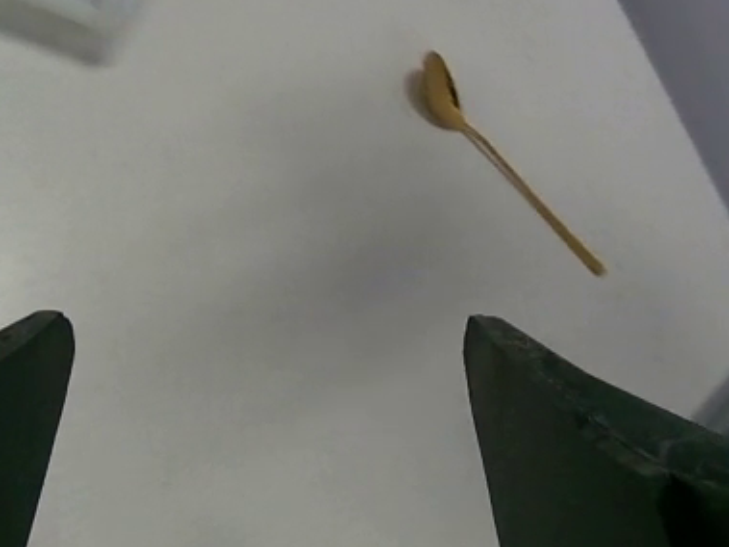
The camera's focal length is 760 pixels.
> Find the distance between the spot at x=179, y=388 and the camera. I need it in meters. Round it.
0.34 meters
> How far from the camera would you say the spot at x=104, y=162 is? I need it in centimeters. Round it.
34 centimeters
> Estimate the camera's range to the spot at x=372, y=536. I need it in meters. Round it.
0.38 meters
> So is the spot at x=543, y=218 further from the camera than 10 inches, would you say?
yes
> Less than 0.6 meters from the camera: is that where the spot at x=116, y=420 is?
yes
